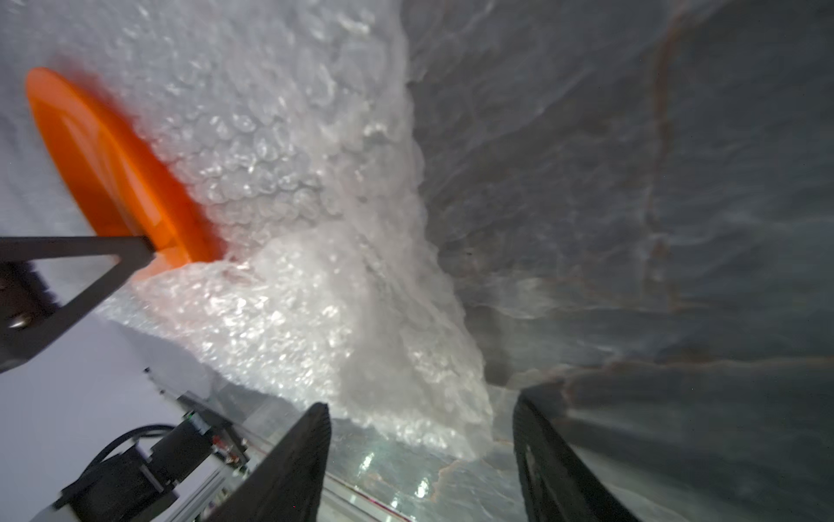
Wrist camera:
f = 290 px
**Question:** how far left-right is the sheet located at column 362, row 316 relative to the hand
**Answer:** Close to 20 mm left.

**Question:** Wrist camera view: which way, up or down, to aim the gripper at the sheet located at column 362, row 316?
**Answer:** It has to go up to point at the sheet located at column 362, row 316.

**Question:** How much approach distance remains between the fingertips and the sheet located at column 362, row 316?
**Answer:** Roughly 24 mm.

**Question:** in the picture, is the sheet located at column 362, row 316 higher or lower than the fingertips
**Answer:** In the picture, the sheet located at column 362, row 316 appears higher than the fingertips.

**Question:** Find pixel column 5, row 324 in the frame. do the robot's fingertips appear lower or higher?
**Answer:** In the frame, the robot's fingertips appear lower than pixel column 5, row 324.

